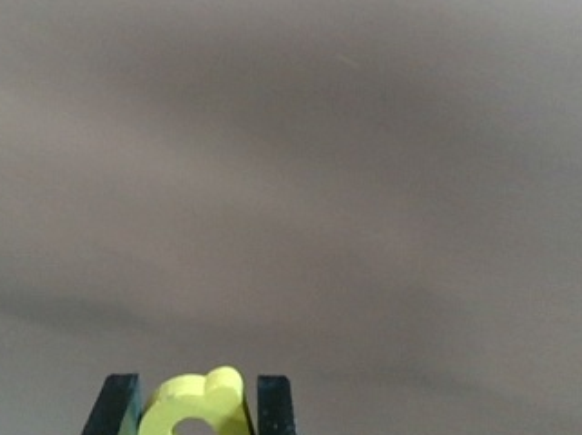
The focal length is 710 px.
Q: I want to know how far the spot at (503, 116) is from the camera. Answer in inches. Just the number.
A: 6.9
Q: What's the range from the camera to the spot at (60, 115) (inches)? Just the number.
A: 7.0
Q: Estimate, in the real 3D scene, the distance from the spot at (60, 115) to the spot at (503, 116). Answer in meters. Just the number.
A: 0.112
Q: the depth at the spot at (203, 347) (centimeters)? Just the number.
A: 20.5
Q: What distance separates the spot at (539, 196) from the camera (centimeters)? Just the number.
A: 18.2
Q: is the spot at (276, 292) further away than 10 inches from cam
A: No
